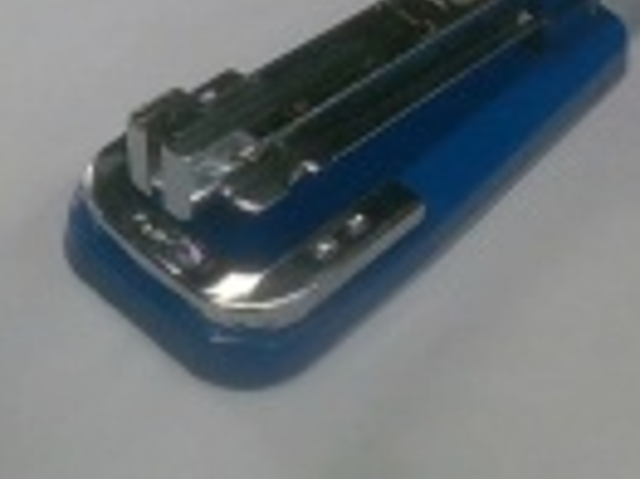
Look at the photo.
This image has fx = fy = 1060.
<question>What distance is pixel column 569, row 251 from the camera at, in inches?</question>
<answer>About 8.5 inches from the camera.</answer>
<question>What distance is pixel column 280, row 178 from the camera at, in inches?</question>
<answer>About 7.4 inches from the camera.</answer>
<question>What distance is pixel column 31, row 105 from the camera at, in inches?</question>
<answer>About 9.3 inches from the camera.</answer>
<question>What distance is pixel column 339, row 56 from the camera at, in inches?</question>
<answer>About 8.1 inches from the camera.</answer>
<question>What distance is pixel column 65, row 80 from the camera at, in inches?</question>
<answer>About 9.5 inches from the camera.</answer>
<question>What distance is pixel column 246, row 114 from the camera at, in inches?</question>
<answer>About 7.4 inches from the camera.</answer>
